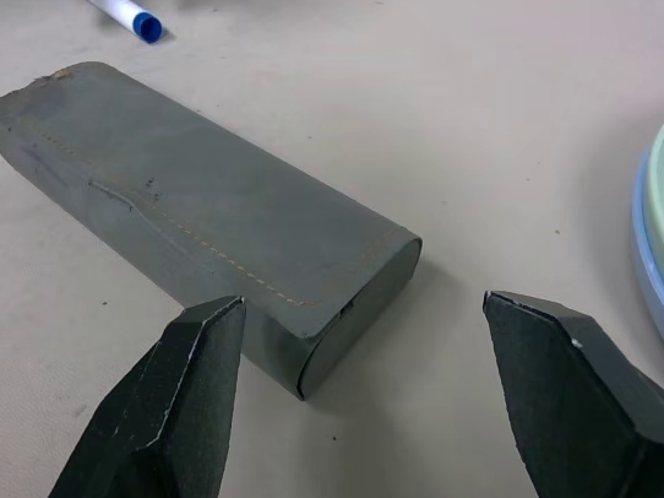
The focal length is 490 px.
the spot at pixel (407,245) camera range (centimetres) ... 9.6
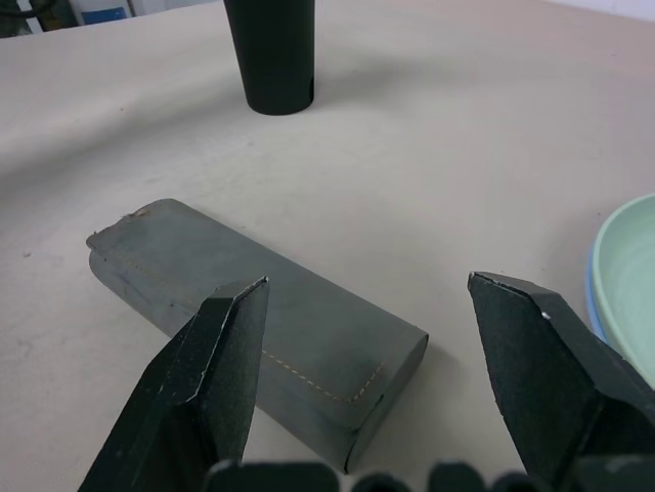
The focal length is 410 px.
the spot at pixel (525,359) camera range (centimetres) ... 6.6
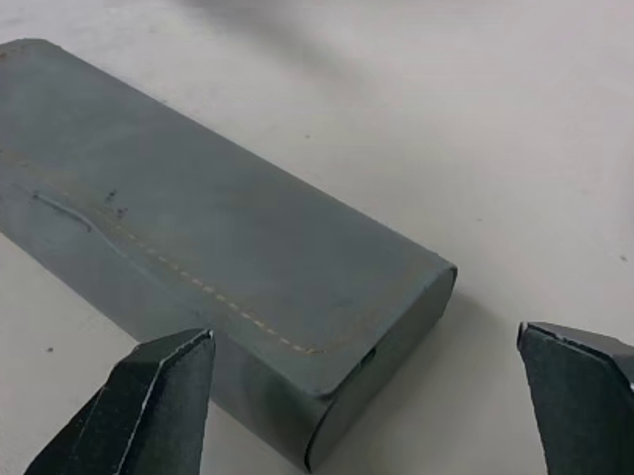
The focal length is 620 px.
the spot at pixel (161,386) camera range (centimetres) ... 6.6
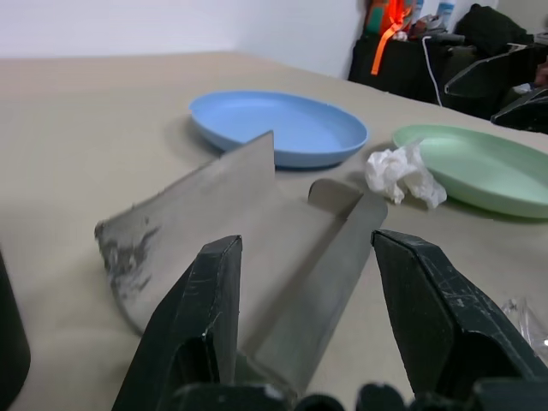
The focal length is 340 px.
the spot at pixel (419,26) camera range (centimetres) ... 108.8
